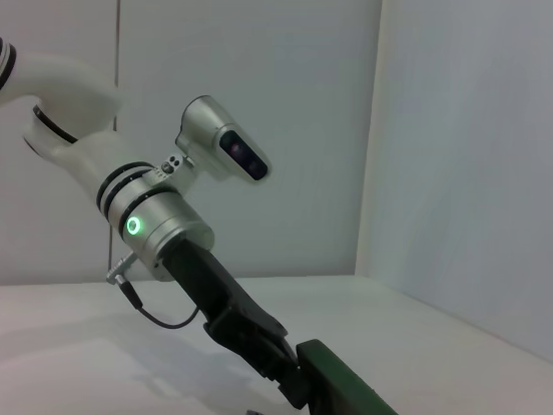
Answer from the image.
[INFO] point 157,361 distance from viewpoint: 57 centimeters.
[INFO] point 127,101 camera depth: 78 centimeters.
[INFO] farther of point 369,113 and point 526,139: Point 369,113.
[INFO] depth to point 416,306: 83 centimeters.
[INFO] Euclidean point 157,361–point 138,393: 7 centimeters.
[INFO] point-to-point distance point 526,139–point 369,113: 31 centimeters.
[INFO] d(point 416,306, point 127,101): 47 centimeters.
